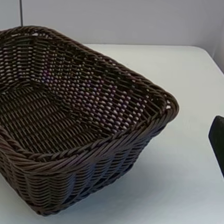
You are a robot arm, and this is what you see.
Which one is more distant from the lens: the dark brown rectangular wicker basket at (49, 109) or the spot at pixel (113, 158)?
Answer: I think the dark brown rectangular wicker basket at (49, 109).
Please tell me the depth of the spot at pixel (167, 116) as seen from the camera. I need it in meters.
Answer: It's roughly 0.349 meters from the lens.
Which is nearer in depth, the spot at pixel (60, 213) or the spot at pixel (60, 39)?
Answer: The nearer one is the spot at pixel (60, 213).
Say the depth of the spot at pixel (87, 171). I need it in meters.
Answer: 0.301 meters or so.
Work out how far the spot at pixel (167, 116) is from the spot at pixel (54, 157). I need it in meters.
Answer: Roughly 0.132 meters.
